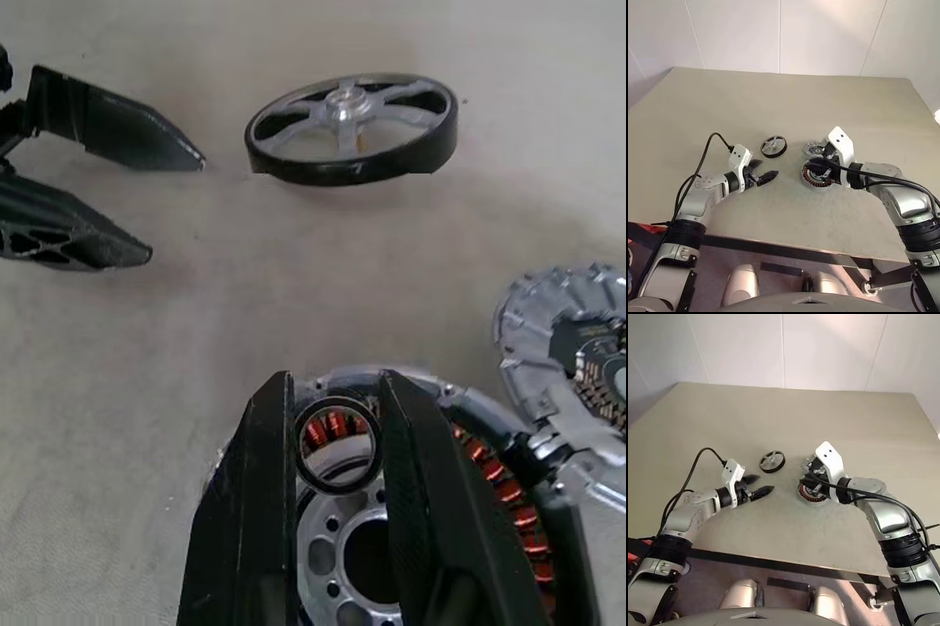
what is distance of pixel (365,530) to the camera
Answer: ~10.2 cm.
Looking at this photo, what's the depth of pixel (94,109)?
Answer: ~19.8 cm.
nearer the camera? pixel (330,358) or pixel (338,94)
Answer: Pixel (330,358).
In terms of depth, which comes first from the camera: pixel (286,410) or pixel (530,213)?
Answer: Pixel (286,410).
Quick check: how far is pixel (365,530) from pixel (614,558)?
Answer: ~8.0 cm.
